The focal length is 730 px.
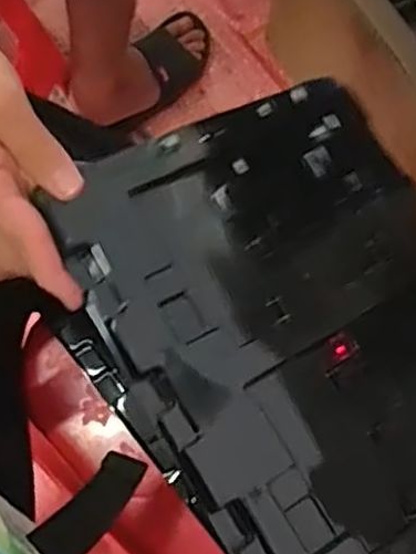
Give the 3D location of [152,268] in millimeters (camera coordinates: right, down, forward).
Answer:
(-30, -5, 393)

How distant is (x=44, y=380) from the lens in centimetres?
48.3

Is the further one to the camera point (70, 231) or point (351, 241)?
point (351, 241)

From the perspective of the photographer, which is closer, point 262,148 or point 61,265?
point 61,265

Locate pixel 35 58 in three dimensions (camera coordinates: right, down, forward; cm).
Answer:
(-22.0, -28.1, 93.7)

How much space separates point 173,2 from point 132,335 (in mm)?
928

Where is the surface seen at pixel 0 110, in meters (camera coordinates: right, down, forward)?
(-0.092, -0.074, 0.325)

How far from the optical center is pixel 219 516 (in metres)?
0.358

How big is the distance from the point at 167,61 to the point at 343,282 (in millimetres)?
723

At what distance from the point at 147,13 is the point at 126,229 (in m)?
0.888

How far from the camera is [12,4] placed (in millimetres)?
856

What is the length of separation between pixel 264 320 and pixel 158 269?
66 millimetres

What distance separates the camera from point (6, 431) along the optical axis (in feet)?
1.599

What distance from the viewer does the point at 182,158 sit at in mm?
422

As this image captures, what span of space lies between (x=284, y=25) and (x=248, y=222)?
653 millimetres

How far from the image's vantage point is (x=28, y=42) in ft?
2.994

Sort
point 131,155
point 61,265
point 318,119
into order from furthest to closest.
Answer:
point 318,119
point 131,155
point 61,265

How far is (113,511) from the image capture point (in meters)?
0.363

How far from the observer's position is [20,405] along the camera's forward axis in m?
0.488

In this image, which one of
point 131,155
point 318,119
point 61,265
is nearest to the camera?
point 61,265

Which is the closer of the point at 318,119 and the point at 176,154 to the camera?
the point at 176,154

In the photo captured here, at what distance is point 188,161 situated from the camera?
42.5 cm

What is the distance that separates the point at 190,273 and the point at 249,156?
0.090 metres
